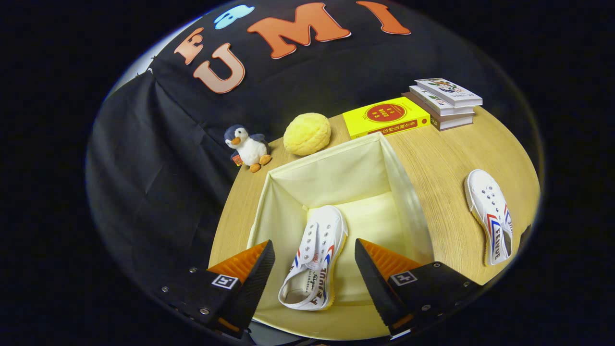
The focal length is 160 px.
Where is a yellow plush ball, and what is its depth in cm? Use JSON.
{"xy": [308, 130], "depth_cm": 43.6}
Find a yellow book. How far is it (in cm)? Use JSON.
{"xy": [394, 116], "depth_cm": 39.6}
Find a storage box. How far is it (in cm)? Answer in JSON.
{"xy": [351, 177], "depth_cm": 25.7}
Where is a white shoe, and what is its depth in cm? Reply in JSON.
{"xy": [323, 240], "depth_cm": 26.0}
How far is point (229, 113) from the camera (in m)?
0.75
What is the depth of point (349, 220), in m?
0.29
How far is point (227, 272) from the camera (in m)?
0.08
